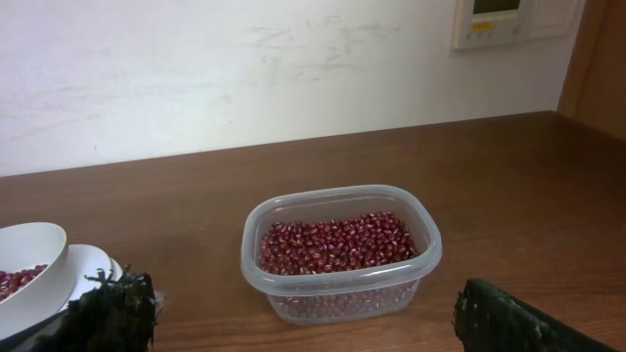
distance camera the wooden panel located at (598, 59)
Measure in m. Just the number.
Answer: 0.563
distance camera the spot at (514, 82)
Measure in m. Just the number.
Answer: 0.608
distance camera the spot at (569, 144)
Measure in m. Just the number.
Answer: 0.516
distance camera the spot at (573, 106)
Measure in m. Just the number.
Answer: 0.614
distance camera the spot at (557, 193)
Measure in m. Just the number.
Answer: 0.407
distance camera the spot at (109, 40)
Measure in m. Just the number.
Answer: 0.517
